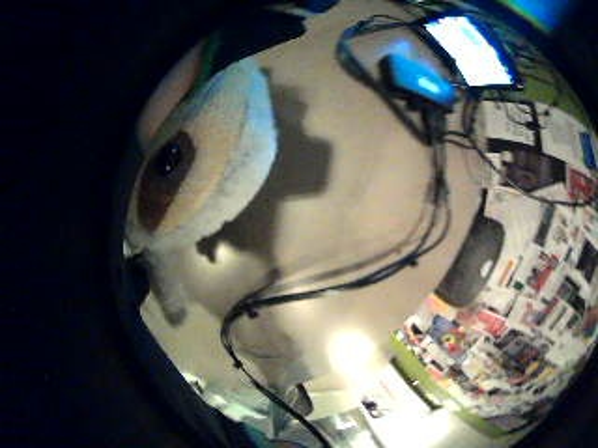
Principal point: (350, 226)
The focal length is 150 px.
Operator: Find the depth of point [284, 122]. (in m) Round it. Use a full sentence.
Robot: Seen from the camera, point [284, 122] lies at a depth of 0.08 m.
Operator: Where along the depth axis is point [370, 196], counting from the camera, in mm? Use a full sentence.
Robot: From the viewpoint of this photo, point [370, 196] is 121 mm away.
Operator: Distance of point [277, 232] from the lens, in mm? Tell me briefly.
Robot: In camera coordinates, point [277, 232] has a depth of 97 mm.
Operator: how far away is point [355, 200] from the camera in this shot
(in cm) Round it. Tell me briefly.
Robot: In camera coordinates, point [355, 200] has a depth of 12 cm.
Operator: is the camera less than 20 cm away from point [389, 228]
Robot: Yes.
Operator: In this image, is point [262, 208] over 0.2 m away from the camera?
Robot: No.
